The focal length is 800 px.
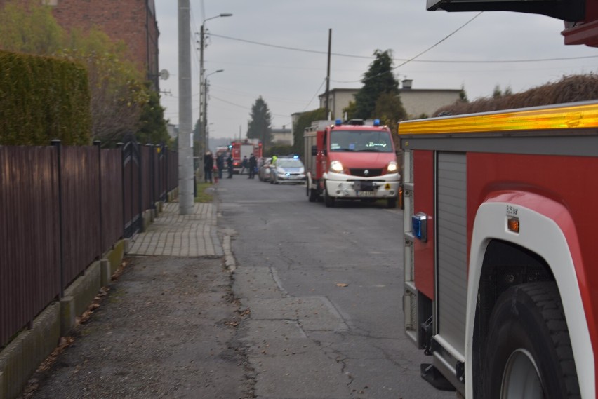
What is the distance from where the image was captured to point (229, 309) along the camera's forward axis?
854 centimetres

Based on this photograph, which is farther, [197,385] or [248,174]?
[248,174]

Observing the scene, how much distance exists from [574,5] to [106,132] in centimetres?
2472

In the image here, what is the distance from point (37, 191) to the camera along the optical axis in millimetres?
6488

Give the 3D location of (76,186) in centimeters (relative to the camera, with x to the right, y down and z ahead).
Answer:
(-234, -14, 839)

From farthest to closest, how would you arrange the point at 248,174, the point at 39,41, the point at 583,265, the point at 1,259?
1. the point at 248,174
2. the point at 39,41
3. the point at 1,259
4. the point at 583,265

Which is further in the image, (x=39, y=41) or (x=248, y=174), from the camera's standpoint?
(x=248, y=174)

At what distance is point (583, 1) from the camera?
3.91 metres

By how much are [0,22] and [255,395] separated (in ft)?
105

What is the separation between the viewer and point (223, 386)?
18.9 ft

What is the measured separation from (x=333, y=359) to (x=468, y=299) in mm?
3145

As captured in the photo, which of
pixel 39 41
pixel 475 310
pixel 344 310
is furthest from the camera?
pixel 39 41

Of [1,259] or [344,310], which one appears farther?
[344,310]

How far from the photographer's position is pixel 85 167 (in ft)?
29.5

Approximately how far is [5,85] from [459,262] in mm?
6014

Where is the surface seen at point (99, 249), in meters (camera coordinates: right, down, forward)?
(-2.44, 0.62, 9.71)

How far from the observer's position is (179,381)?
5.87m

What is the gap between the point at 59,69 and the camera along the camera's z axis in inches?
411

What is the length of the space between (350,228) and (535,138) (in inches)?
569

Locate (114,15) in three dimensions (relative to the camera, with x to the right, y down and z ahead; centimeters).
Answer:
(-1219, -1212, 5247)

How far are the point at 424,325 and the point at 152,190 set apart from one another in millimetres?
14404

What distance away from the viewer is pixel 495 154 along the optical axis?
3.25 metres

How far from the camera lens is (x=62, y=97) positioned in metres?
10.5
